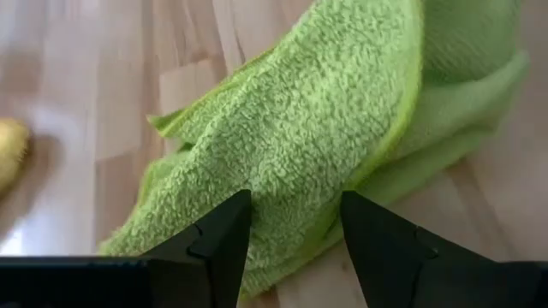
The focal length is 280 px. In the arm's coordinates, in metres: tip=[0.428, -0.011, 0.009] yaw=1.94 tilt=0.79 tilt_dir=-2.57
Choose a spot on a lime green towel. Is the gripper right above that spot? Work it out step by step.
Lime green towel: at (292, 154)
Going straight down, the gripper lands at: (301, 204)
Offset right in the picture ~ -0.001 m
Offset up in the picture ~ 0.014 m
Picture right, in the arm's axes = (cos(yaw), sin(yaw)) = (cos(1.94), sin(1.94)) = (-0.361, 0.933)
Picture up, in the arm's axes = (-sin(yaw), cos(yaw)) = (-0.933, -0.361)
Move = offset right * picture right + offset up * picture up = -0.001 * (-0.361, 0.933) + 0.014 * (-0.933, -0.361) = (-0.013, -0.006) m
Goal = tip + move = (0.428, -0.011) + (-0.013, -0.006) = (0.415, -0.017) m
Length of the move = sqrt((-0.013)**2 + (-0.006)**2) = 0.014 m
Lined up (within 0.02 m)? 0.014 < 0.02, so yes
